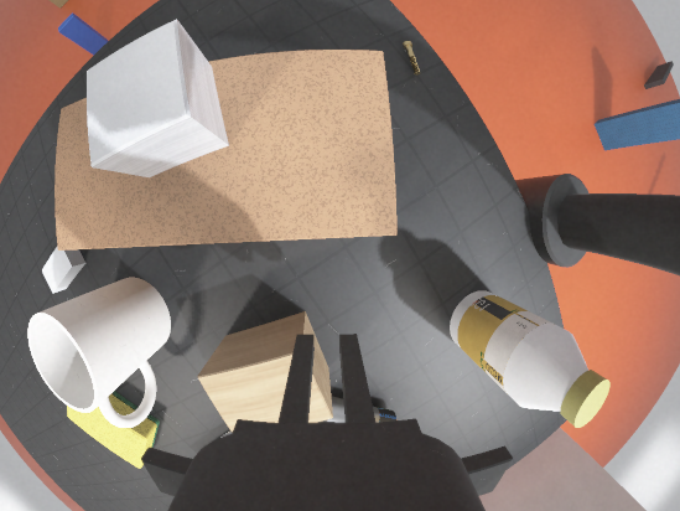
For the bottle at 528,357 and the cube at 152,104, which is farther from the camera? The bottle.
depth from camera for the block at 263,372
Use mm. 150 millimetres.
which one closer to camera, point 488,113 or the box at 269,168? The box at 269,168.
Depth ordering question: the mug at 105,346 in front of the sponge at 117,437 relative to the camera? Yes.
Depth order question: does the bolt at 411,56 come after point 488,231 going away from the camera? No.
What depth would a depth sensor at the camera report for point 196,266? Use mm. 202 millimetres.
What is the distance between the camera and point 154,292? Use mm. 197 millimetres.
